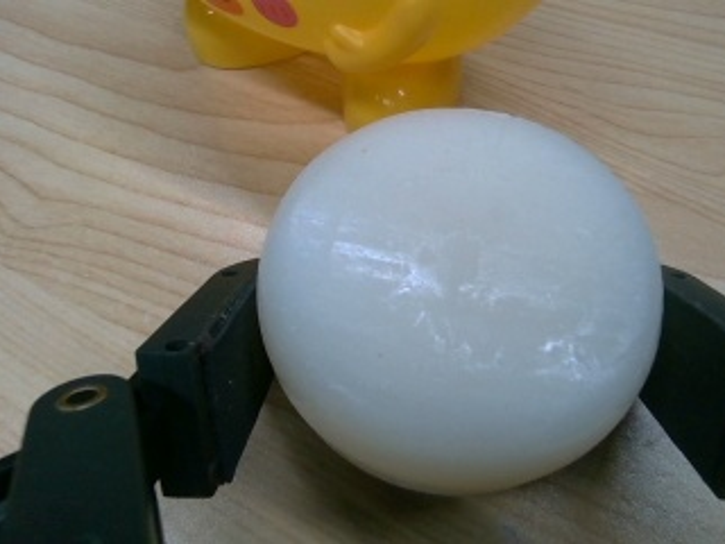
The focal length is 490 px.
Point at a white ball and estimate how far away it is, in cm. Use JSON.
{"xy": [458, 300], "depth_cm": 6.6}
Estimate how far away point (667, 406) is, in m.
0.083
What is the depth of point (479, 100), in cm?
14.2
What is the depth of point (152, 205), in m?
0.124
